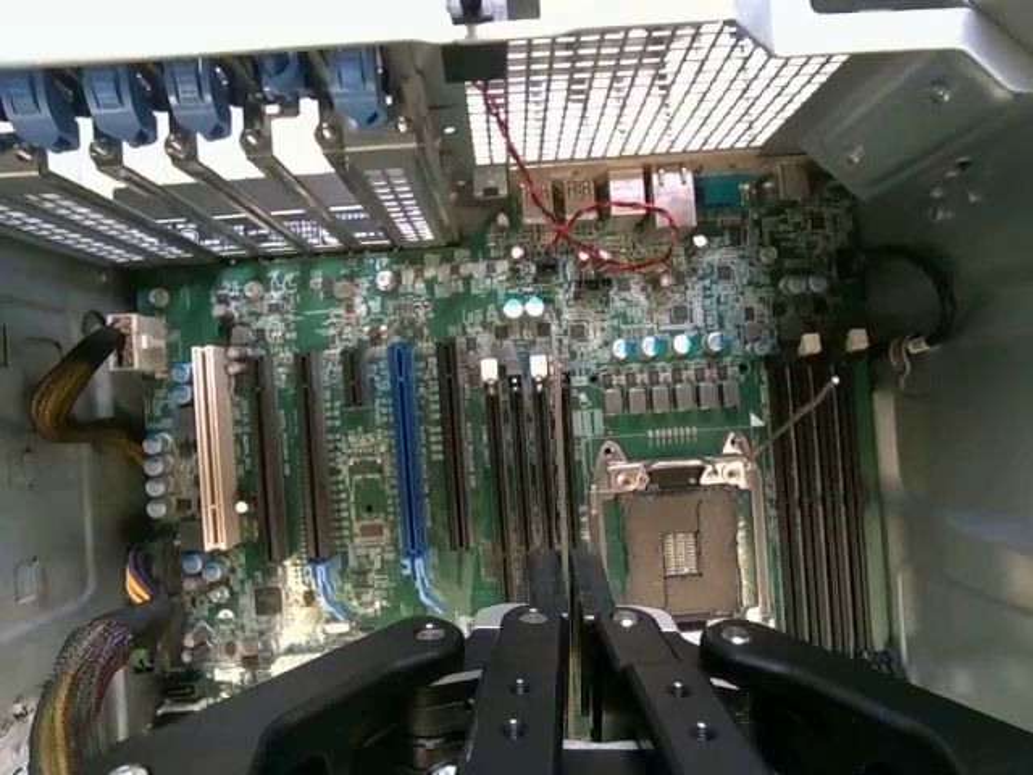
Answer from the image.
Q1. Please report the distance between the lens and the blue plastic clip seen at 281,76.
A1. 161 millimeters

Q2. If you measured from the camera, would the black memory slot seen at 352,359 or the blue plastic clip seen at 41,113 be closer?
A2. The blue plastic clip

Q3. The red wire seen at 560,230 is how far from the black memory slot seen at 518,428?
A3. 86 millimeters

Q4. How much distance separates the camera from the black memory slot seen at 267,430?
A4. 274 millimeters

